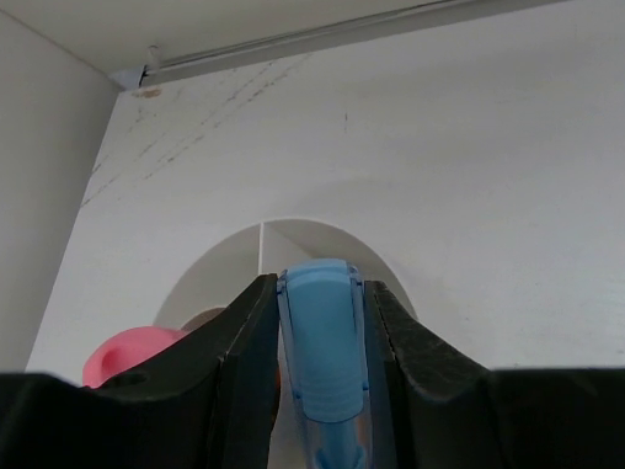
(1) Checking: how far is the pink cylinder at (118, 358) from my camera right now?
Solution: 0.146 meters
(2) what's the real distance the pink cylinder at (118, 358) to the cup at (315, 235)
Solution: 0.091 meters
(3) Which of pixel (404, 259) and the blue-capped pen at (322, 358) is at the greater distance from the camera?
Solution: pixel (404, 259)
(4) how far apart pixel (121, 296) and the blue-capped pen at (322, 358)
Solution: 0.310 meters
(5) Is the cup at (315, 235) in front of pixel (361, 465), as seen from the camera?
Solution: no
